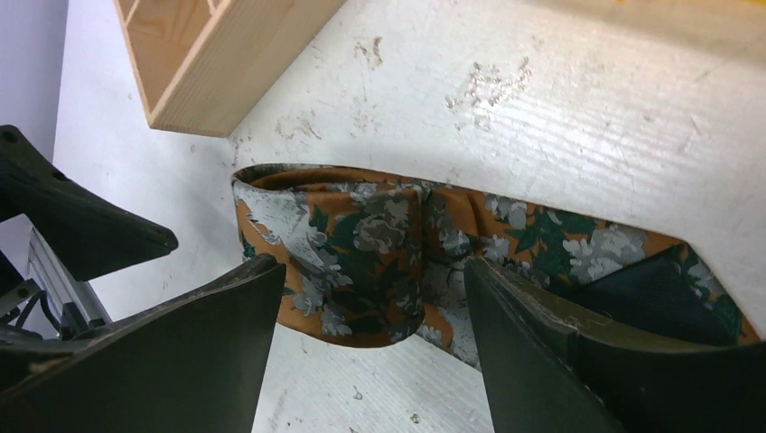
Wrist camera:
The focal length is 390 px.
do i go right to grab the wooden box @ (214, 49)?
no
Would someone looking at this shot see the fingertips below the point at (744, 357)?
no
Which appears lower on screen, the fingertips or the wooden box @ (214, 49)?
the fingertips
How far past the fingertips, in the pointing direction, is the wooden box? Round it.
12 cm
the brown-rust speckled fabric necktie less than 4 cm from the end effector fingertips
yes
